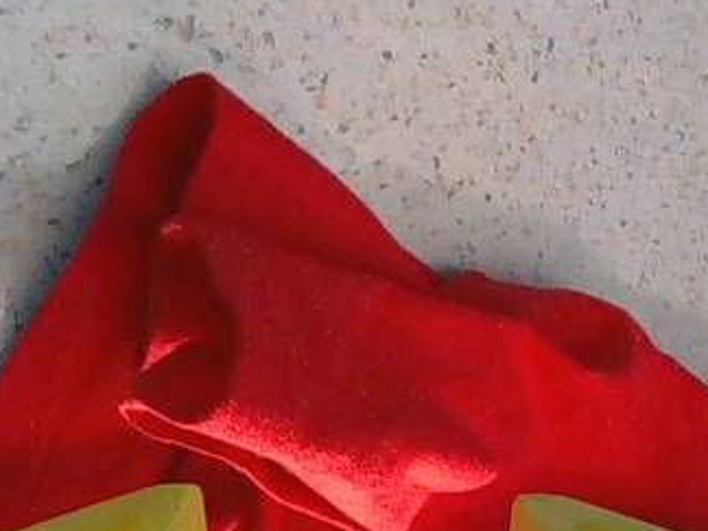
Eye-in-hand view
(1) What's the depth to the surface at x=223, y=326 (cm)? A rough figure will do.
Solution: Approximately 18 centimeters.
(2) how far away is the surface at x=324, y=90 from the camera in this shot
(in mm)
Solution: Roughly 214 millimeters from the viewpoint.
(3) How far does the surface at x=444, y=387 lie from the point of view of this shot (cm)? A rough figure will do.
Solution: It's 22 centimeters away.
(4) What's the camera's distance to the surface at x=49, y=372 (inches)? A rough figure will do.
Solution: The camera is 7 inches from the surface at x=49, y=372.
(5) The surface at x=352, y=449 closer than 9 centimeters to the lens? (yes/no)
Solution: No
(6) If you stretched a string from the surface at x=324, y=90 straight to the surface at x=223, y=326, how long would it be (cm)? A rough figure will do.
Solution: About 7 centimeters.
